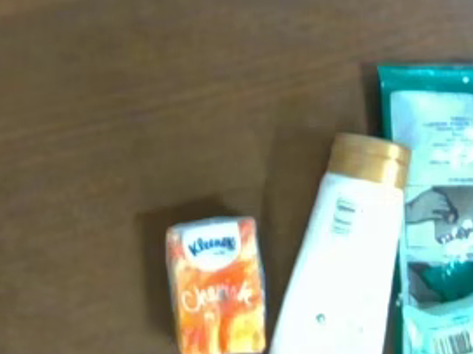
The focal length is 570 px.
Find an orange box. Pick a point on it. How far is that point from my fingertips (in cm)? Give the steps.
Where the fingertips would meet: at (219, 303), depth ≈ 9.5 cm
Orange box: at (217, 286), depth ≈ 33.3 cm
Ahead = object depth - fingertip depth = 33.3 - 9.5 = 23.8 cm
Right of the fingertips ≈ -0.4 cm
Down from the fingertips ≈ 7.5 cm
Distance = sqrt(ahead^2 + right^2 + down^2) = sqrt(23.8^2 + (-0.4)^2 + 7.5^2) = 25.0 cm
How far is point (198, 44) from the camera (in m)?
0.39
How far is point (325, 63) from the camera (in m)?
0.39
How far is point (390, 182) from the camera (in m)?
0.34
